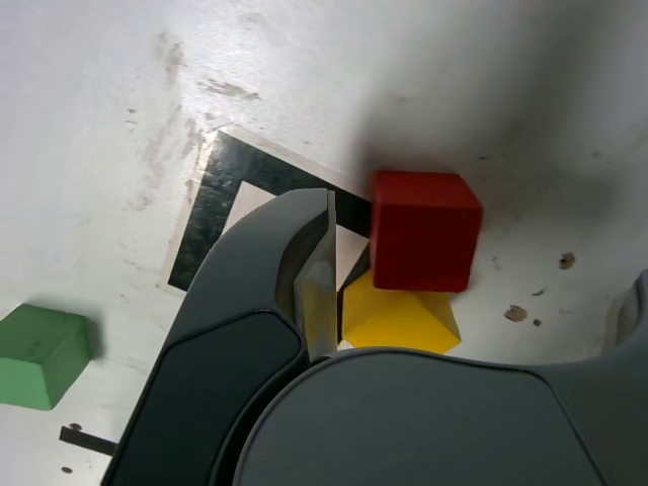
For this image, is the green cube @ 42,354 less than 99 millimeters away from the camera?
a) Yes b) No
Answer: b) No
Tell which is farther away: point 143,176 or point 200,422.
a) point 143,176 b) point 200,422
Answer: a) point 143,176
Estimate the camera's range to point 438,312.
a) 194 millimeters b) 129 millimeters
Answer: a) 194 millimeters
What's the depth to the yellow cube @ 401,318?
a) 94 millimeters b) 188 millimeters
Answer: b) 188 millimeters
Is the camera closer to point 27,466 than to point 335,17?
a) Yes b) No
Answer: b) No
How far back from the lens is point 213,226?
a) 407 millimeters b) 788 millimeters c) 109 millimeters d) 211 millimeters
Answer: d) 211 millimeters
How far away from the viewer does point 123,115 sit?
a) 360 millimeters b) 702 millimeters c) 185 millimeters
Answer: c) 185 millimeters
